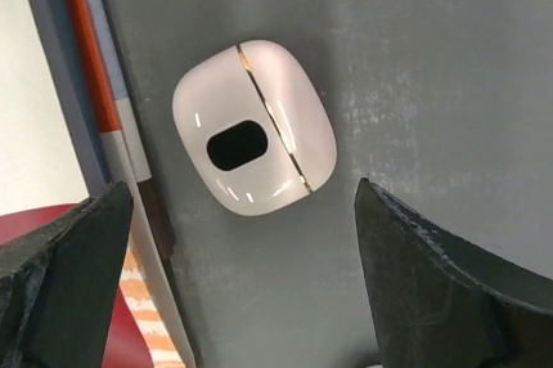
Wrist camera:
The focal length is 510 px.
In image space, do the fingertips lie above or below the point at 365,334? Above
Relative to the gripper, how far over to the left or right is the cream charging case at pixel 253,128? Right 0.3 centimeters
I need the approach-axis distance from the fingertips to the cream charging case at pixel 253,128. 1.7 centimeters
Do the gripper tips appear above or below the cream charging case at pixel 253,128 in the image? Below
